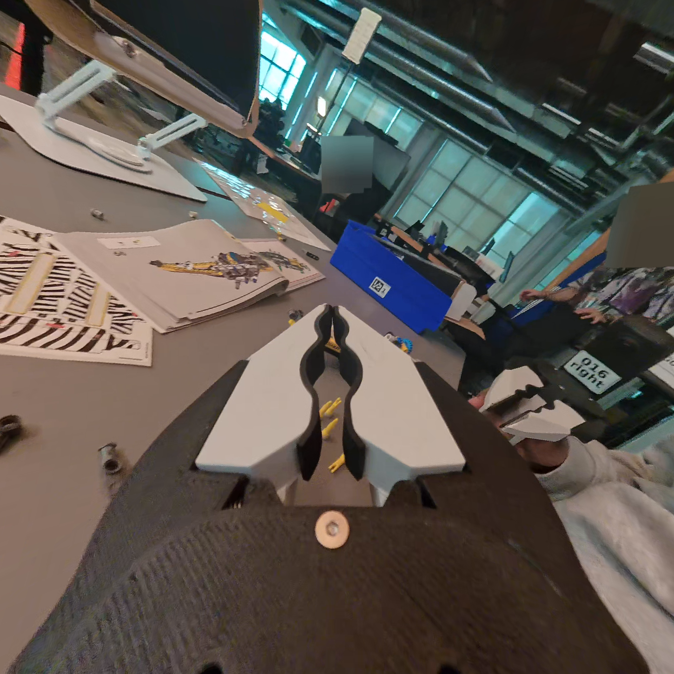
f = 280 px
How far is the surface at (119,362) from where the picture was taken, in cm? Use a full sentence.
Seen from the camera, the surface at (119,362) lies at a depth of 18.1 cm.
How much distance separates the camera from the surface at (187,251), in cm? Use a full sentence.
The distance from the camera to the surface at (187,251) is 31.2 cm.
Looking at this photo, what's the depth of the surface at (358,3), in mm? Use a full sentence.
The camera is separated from the surface at (358,3) by 4325 mm.
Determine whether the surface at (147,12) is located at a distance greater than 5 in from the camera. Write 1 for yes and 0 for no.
1
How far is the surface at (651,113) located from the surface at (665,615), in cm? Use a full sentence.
The real-world distance between the surface at (651,113) and the surface at (665,615) is approximately 469.7 cm.
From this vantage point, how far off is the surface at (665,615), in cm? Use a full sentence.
In camera coordinates, the surface at (665,615) has a depth of 18.9 cm.
